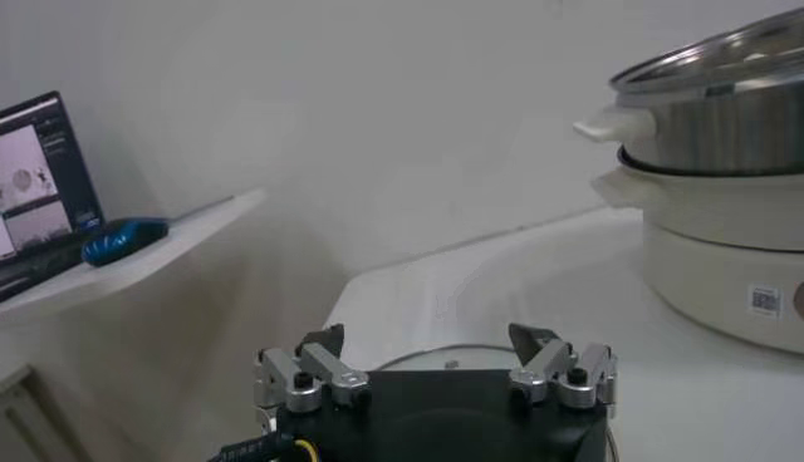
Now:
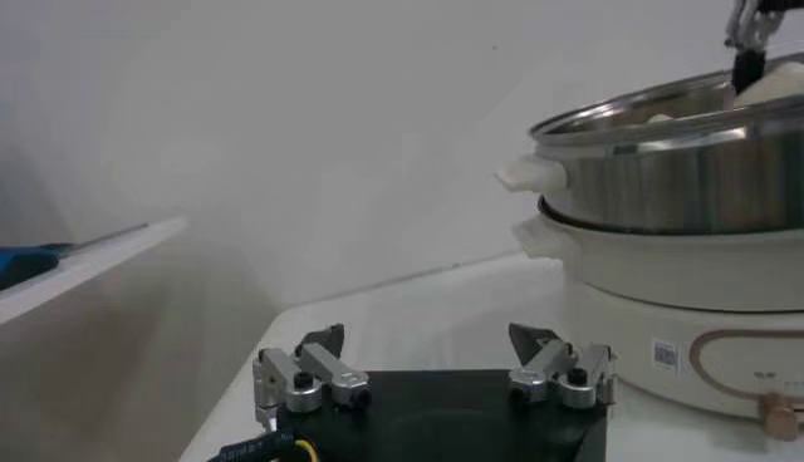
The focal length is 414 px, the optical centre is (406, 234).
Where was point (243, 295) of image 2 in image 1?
[316, 262]
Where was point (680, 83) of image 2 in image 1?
[780, 17]
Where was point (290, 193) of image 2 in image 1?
[358, 163]
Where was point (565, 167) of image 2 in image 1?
[654, 113]
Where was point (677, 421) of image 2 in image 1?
[777, 366]
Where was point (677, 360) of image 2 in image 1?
[779, 305]
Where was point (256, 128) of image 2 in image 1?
[324, 101]
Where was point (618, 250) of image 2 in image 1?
[713, 195]
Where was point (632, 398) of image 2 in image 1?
[723, 345]
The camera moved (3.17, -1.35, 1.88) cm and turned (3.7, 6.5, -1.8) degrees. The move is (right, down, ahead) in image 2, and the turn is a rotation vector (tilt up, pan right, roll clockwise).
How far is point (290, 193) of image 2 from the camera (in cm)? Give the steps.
In image 1: (358, 163)
Lens distortion: small
With the camera's turn undone = (358, 163) rotated by (-3.7, -6.5, 1.8) degrees = (312, 187)
Shift in x = 312 - 290 = 22 px
Pixels from centre = 312 - 406 = -94 px
Depth = (focal length * move right - pixels from centre * move ahead) / shift = (414 * 3.17 - (-94) * 1.88) / 22 = (1312.38 - (-176.72)) / 22 = 1489.1 / 22 = 67.7 cm
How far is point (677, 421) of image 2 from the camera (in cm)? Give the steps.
In image 1: (777, 366)
Lens distortion: small
With the camera's turn undone = (777, 366) rotated by (-3.7, -6.5, 1.8) degrees = (703, 393)
Shift in y = 393 - 421 = -28 px
Pixels from centre = 393 - 234 = 159 px
Depth = (focal length * move down - pixels from centre * move ahead) / shift = (414 * (-1.35) - 159 * 1.88) / (-28) = (-558.9 - 298.92) / (-28) = -857.82 / (-28) = 30.6 cm
